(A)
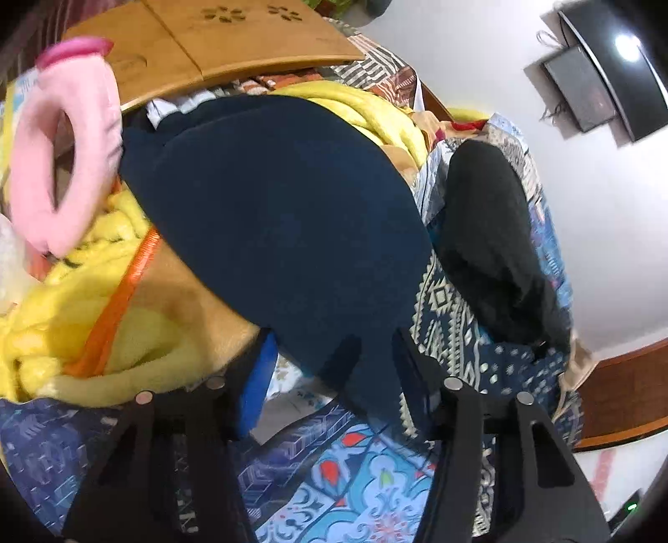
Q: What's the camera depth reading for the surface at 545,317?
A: Along the camera's viewing axis, the surface at 545,317 is 22.9 cm out.
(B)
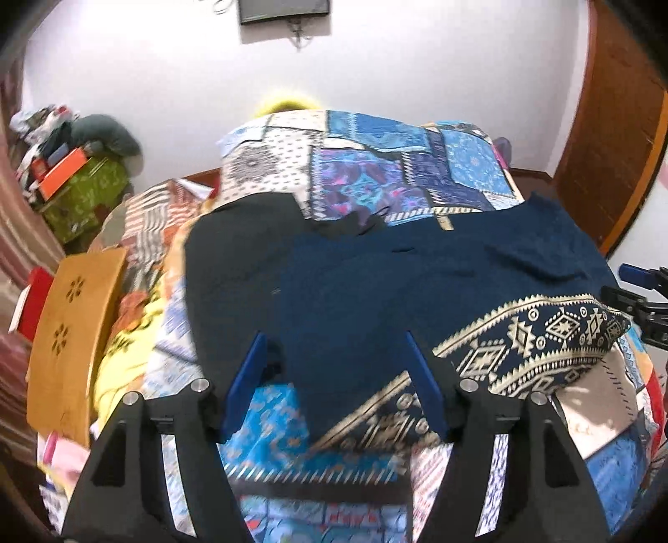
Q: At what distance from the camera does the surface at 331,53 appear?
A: Along the camera's viewing axis, the surface at 331,53 is 88.5 cm out.
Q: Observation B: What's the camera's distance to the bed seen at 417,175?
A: The depth at the bed seen at 417,175 is 49.9 cm.
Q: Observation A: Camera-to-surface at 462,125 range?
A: Looking through the camera, the surface at 462,125 is about 46.3 cm away.
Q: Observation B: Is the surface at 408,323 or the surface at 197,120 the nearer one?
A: Between the surface at 408,323 and the surface at 197,120, the one more in the foreground is the surface at 408,323.
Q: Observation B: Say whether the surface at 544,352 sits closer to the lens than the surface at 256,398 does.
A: yes
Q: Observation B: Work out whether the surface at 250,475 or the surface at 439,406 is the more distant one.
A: Between the surface at 250,475 and the surface at 439,406, the object deeper in the scene is the surface at 250,475.
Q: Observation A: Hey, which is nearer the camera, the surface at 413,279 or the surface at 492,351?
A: The nearer to the camera, of the surface at 413,279 and the surface at 492,351, is the surface at 413,279.
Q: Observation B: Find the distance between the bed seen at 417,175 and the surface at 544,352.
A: The vector from the bed seen at 417,175 to the surface at 544,352 has a length of 42.9 cm.
